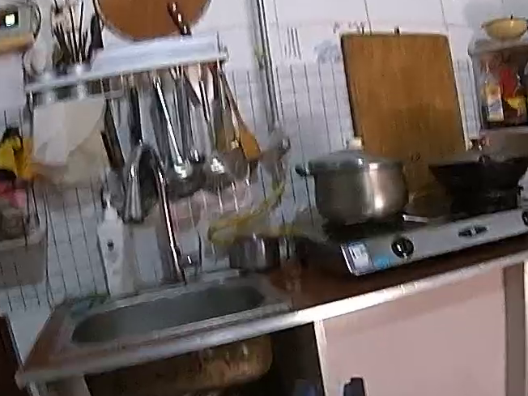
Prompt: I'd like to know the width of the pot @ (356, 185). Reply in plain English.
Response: The real width of the pot @ (356, 185) is roughly 0.24 m.

